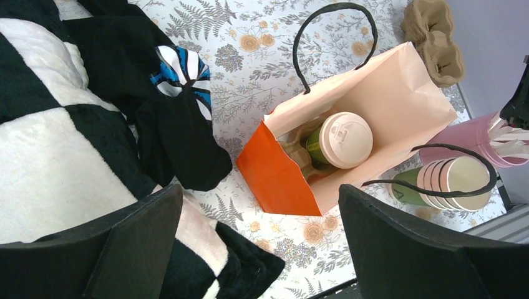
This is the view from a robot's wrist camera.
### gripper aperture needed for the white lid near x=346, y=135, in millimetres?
Roughly 86 mm

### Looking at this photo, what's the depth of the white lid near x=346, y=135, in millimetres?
Roughly 418 mm

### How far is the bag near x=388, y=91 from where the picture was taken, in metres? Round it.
Roughly 0.37 m

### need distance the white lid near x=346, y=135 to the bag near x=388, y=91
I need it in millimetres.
Roughly 86 mm

